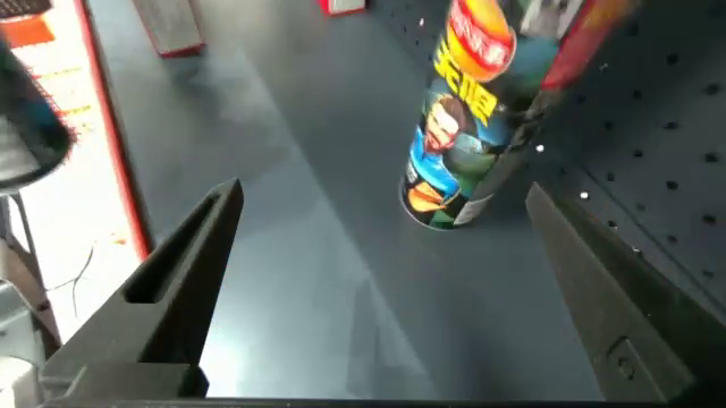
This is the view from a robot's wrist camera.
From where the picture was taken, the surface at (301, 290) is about 28 cm away.
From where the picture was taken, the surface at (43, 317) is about 36 cm away.
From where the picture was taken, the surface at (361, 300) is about 28 cm away.
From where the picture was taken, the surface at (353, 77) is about 40 cm away.
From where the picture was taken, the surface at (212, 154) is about 33 cm away.
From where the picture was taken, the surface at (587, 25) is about 15 cm away.
